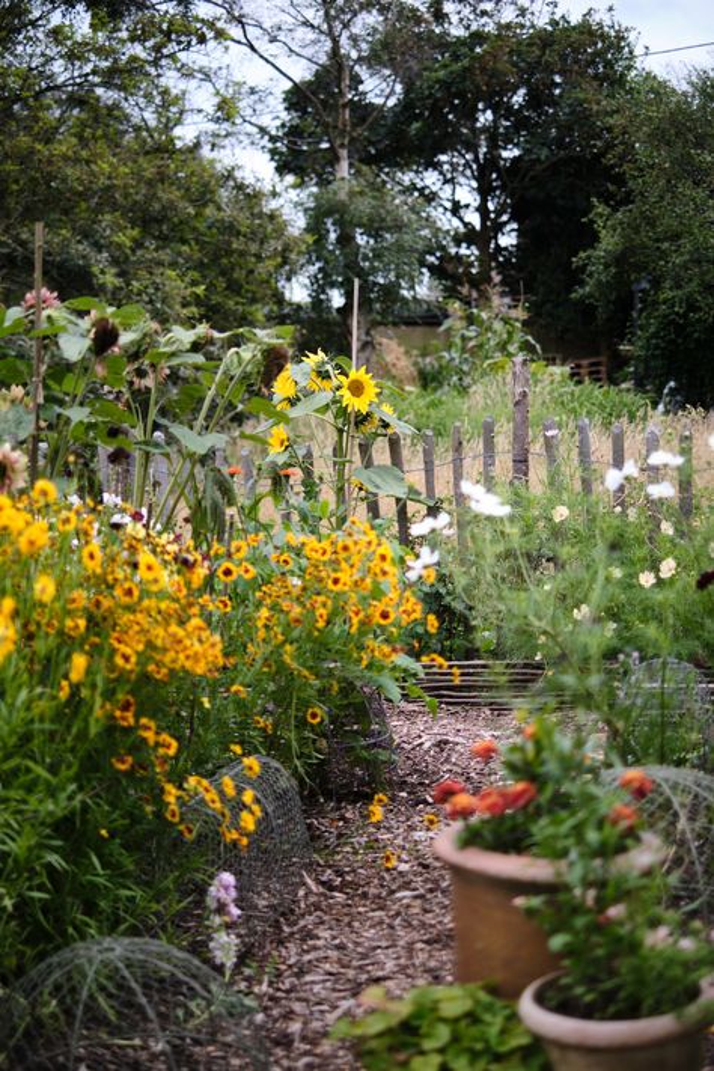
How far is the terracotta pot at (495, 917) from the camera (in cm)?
178.4
